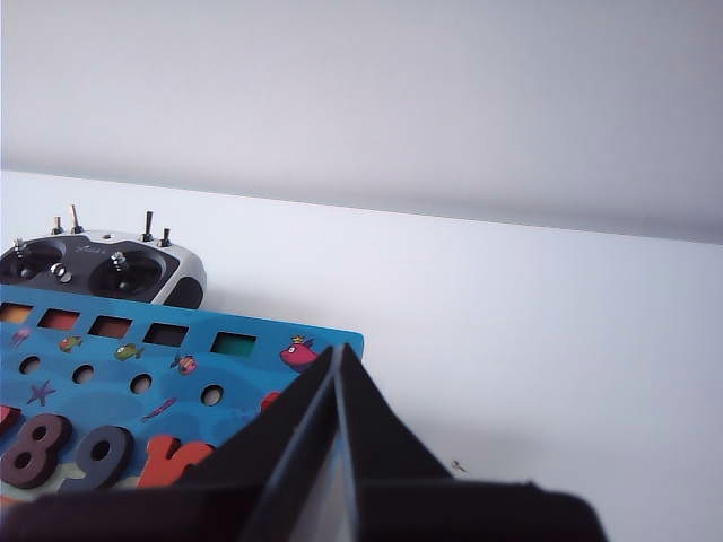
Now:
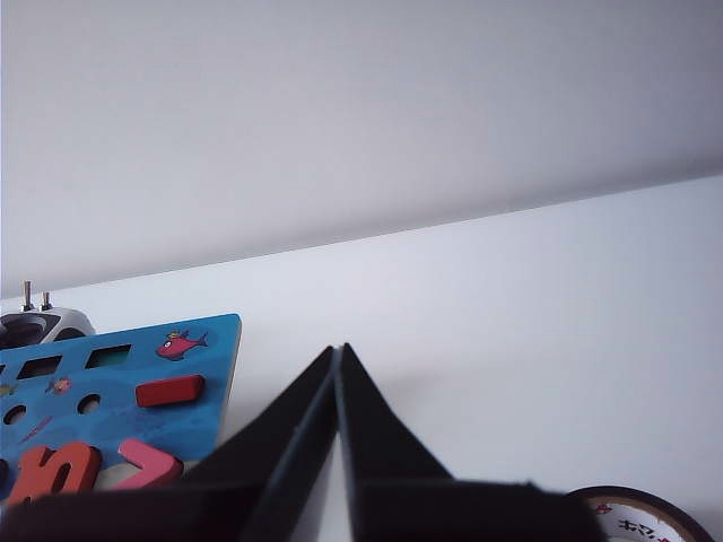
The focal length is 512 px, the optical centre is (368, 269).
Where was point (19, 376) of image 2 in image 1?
[146, 339]
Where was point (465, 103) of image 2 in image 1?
[634, 111]
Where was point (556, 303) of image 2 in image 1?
[678, 386]
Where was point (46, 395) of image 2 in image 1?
[172, 371]
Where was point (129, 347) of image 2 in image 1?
[254, 339]
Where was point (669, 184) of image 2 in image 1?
out of view
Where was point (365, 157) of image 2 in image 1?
[501, 139]
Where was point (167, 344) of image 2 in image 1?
[291, 350]
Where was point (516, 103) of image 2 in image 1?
[691, 125]
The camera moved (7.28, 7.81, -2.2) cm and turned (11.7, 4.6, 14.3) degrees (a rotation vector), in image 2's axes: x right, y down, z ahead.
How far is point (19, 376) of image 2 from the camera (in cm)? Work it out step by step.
Same point in image 1: (146, 339)
Lens distortion: small
Corrected for the turn = (146, 339) rotated by (-11.7, -4.6, -14.3) degrees = (120, 520)
Disparity in y = 520 − 376 = 144 px
Pixels from centre = 520 − 269 = 251 px
Depth = (focal length × move down − pixels from centre × move ahead) / disparity = (512 × 7.81 − 251 × (-2.2)) / 144 = (3998.72 − (-552.2)) / 144 = 4550.92 / 144 = 31.6 cm
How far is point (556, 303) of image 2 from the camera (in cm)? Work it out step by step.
Same point in image 1: (678, 386)
Lens distortion: small
Corrected for the turn = (678, 386) rotated by (-11.7, -4.6, -14.3) degrees = (671, 415)
Disparity in x = 671 − 556 = 115 px
Pixels from centre = 671 − 368 = 303 px
Depth = (focal length × move right − pixels from centre × move ahead) / disparity = (512 × 7.28 − 303 × (-2.2)) / 115 = (3727.36 − (-666.6)) / 115 = 4393.96 / 115 = 38.2 cm
